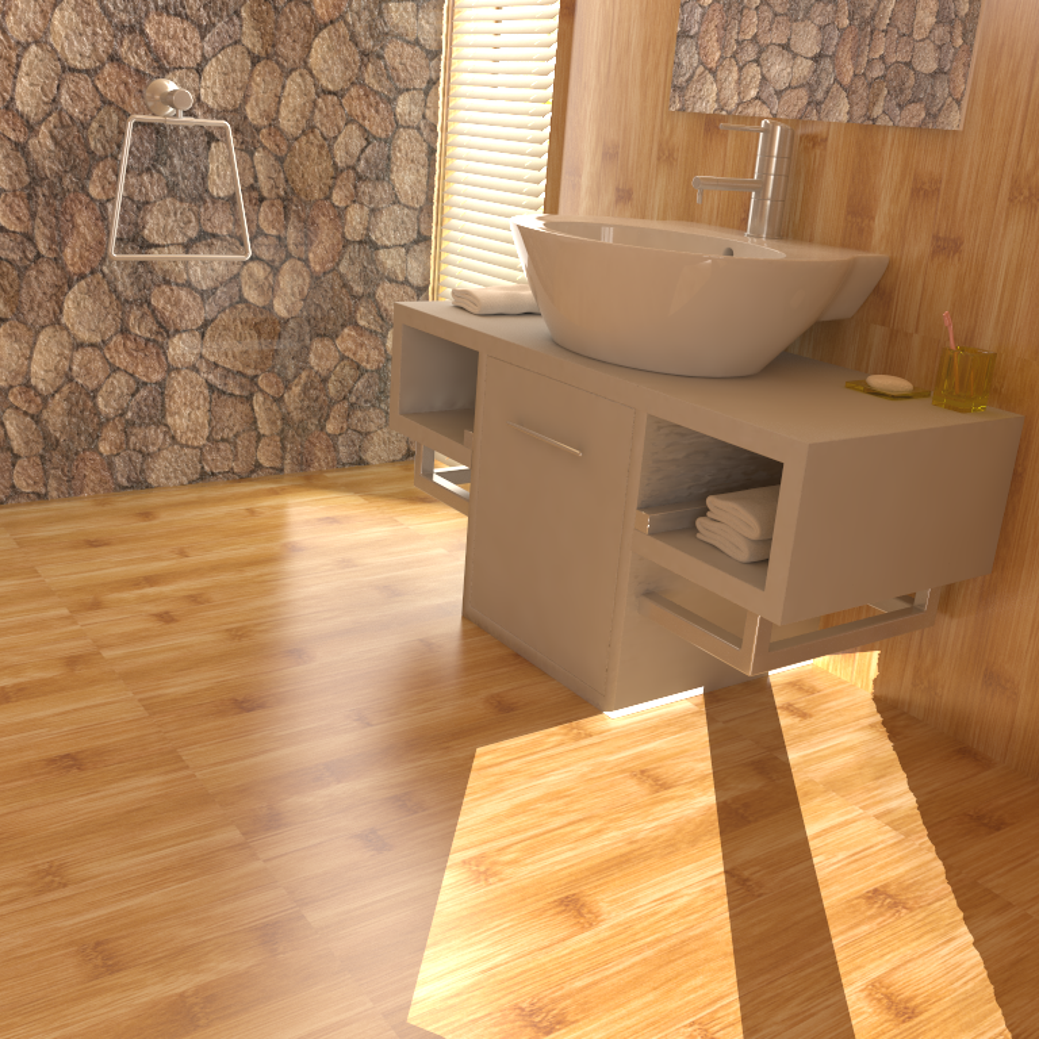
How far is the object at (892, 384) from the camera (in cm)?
196.9
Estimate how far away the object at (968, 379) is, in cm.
188.3
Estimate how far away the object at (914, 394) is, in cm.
197.1
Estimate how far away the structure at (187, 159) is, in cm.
269.1
